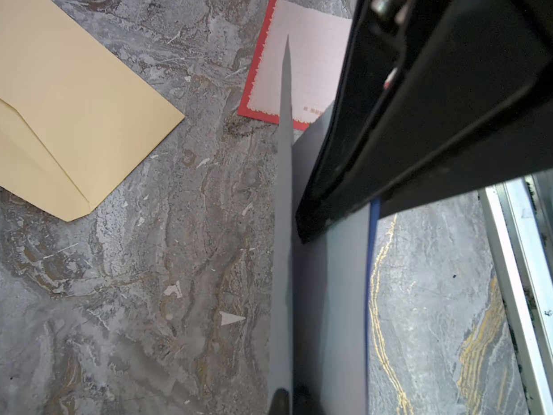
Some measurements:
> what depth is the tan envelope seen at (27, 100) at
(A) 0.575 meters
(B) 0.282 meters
(B)
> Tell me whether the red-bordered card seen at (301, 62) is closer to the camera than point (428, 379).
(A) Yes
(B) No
(B)
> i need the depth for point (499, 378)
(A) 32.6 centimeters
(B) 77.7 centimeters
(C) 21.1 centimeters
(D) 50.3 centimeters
(C)
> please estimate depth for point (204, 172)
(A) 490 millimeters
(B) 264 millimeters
(B)
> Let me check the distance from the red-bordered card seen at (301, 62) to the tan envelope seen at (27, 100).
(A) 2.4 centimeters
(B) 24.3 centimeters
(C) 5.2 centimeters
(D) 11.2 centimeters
(B)
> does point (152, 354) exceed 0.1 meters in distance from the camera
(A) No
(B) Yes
(B)
